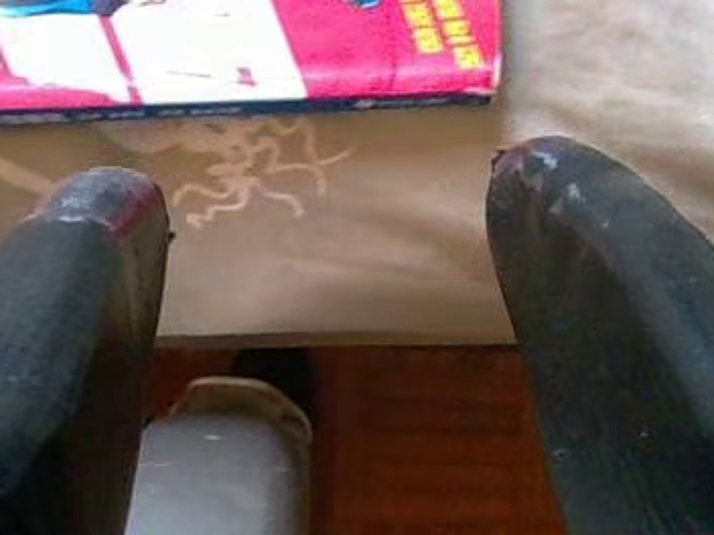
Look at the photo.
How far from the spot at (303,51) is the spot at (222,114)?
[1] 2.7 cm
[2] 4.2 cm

[1] 2.7 cm

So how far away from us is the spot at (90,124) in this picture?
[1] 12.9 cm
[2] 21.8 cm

[2] 21.8 cm

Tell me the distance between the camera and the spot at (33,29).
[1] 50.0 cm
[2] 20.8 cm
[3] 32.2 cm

[2] 20.8 cm

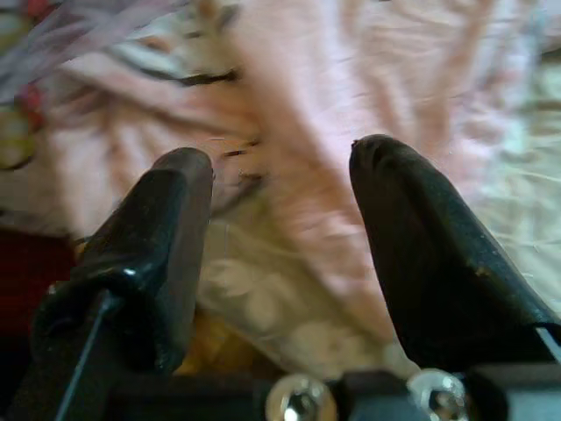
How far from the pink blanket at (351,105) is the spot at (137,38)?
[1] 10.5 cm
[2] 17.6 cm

[2] 17.6 cm

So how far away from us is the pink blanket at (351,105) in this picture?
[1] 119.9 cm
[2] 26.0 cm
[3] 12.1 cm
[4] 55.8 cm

[2] 26.0 cm

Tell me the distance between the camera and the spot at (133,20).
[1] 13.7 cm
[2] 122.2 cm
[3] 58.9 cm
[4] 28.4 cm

[4] 28.4 cm

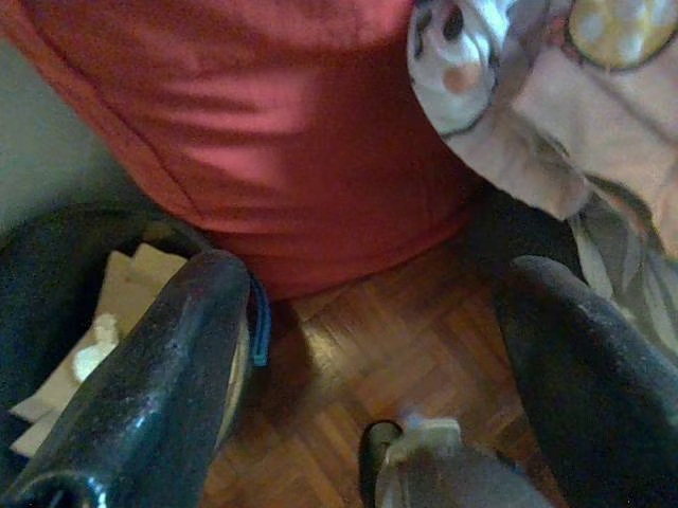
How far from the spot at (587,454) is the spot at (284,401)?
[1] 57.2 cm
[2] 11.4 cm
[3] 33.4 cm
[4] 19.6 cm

[1] 57.2 cm

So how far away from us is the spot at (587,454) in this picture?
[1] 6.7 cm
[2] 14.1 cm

[1] 6.7 cm

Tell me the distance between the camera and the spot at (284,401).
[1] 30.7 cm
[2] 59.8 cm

[2] 59.8 cm

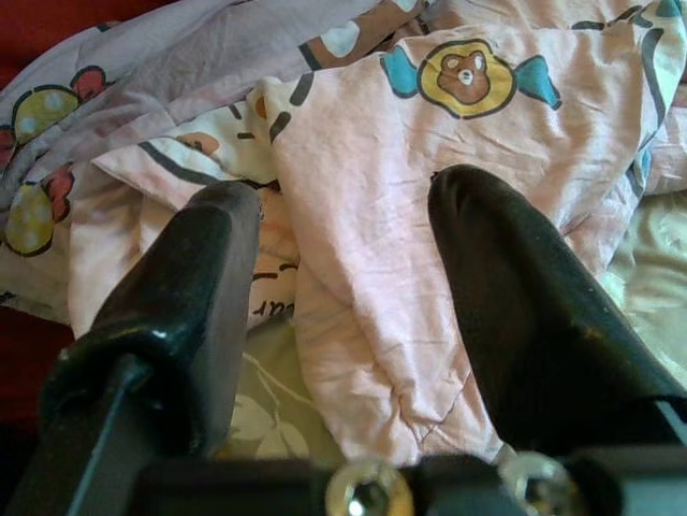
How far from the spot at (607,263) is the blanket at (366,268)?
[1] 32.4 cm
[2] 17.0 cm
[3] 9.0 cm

[2] 17.0 cm

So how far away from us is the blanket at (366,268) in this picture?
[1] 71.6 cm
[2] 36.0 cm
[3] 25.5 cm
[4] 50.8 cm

[3] 25.5 cm

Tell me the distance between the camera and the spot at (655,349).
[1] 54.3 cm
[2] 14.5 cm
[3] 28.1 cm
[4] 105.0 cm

[3] 28.1 cm

